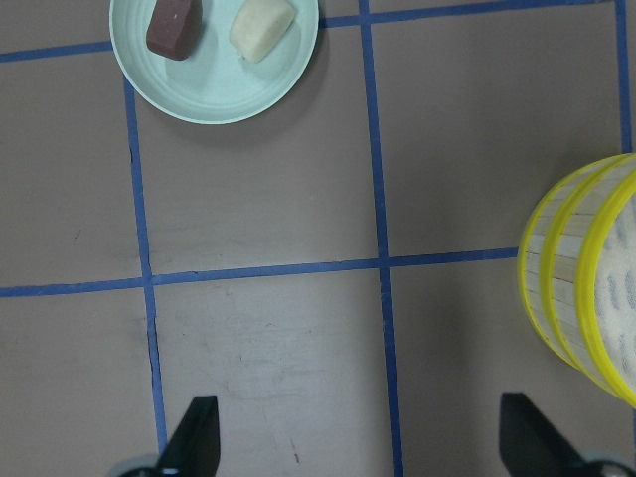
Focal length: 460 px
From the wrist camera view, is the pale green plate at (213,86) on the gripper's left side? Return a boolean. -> true
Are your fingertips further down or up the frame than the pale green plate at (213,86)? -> down
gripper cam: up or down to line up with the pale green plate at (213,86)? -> up
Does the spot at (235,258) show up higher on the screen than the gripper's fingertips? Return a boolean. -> true
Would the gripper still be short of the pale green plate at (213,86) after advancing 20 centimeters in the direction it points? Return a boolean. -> true
